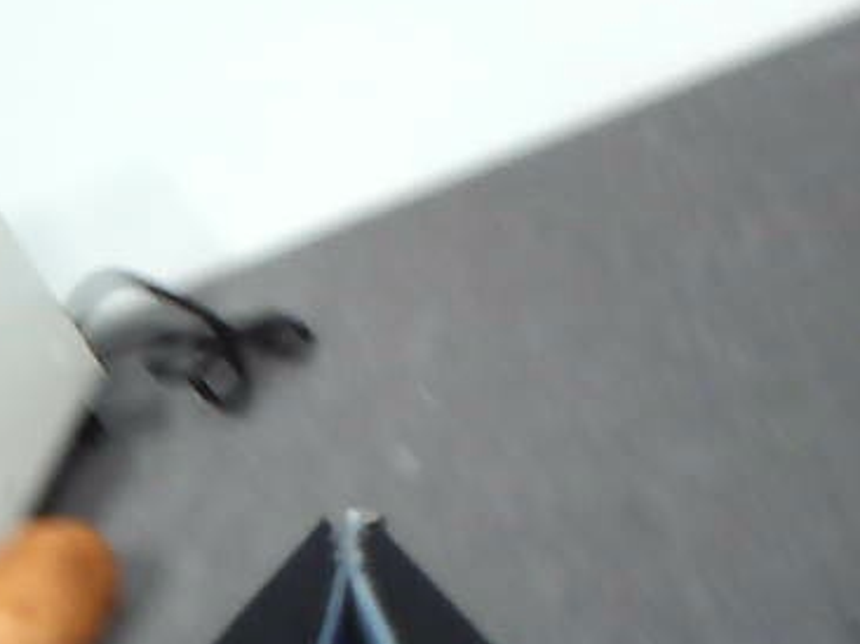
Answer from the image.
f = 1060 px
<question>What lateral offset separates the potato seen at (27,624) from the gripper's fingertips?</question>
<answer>Left: 0.138 metres.</answer>
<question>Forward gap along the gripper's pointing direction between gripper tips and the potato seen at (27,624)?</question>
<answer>Approx. 0.258 metres.</answer>
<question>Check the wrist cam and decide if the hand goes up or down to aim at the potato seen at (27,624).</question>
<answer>Down.</answer>
